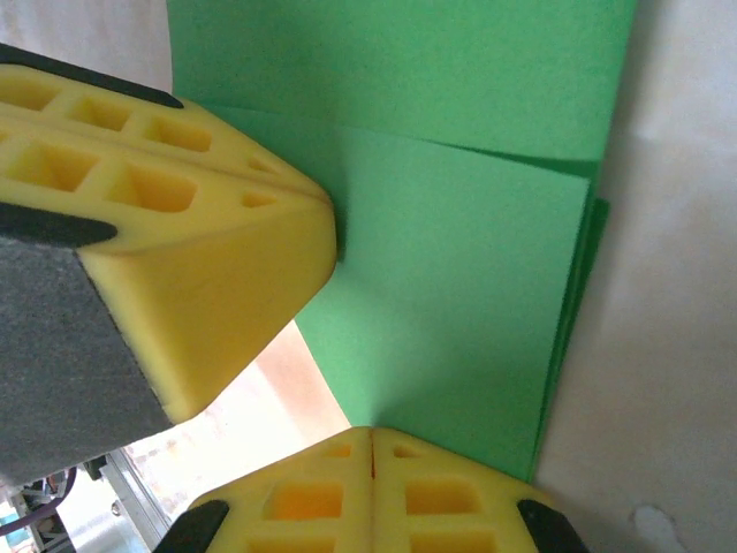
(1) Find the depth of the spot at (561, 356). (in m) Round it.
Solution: 0.06 m
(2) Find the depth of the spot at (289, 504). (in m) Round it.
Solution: 0.07 m
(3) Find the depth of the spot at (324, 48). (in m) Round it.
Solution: 0.07 m
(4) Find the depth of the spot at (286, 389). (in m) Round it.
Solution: 0.12 m
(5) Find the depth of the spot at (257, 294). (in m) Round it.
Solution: 0.07 m
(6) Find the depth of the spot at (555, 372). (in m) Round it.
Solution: 0.06 m
